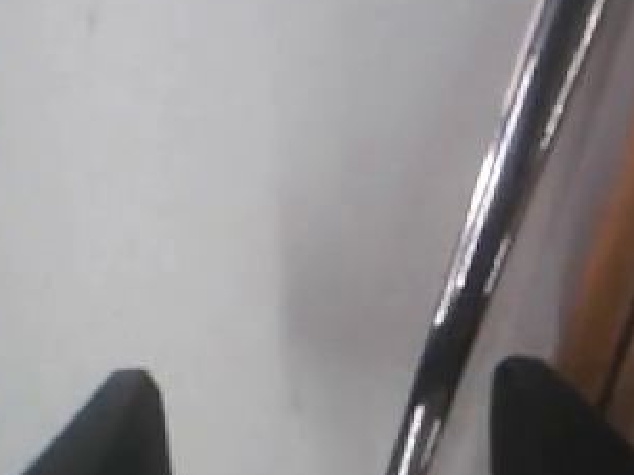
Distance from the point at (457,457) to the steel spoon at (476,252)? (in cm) Approx. 3 cm
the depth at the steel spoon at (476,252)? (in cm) Approx. 14 cm
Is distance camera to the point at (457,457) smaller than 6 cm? No
